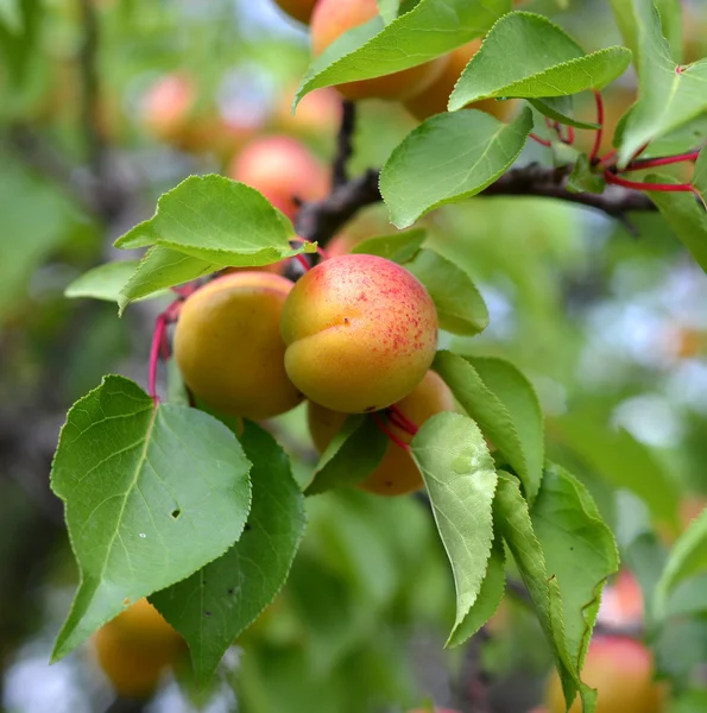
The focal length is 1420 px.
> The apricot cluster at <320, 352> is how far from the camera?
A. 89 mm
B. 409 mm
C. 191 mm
B
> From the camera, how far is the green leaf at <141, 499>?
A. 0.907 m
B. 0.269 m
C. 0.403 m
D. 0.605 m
C
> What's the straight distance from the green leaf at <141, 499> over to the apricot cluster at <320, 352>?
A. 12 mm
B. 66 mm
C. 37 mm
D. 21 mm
B
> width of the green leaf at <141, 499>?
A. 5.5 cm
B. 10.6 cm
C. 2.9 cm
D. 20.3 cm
A
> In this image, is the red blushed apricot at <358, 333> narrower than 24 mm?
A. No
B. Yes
A
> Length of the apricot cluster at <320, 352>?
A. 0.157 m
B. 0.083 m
B
